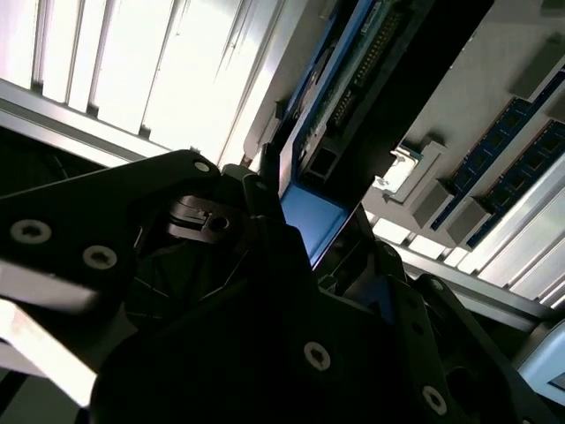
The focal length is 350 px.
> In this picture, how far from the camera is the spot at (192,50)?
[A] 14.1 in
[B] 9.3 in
[B] 9.3 in
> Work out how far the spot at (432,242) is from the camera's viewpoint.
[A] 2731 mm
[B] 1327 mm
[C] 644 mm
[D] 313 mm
[D] 313 mm
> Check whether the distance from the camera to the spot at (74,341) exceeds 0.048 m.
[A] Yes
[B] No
[A] Yes
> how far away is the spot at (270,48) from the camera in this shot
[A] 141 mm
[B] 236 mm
[B] 236 mm
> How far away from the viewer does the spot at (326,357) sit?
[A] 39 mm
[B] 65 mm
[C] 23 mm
[B] 65 mm
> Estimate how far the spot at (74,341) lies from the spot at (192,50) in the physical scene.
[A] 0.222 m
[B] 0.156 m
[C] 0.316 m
[A] 0.222 m
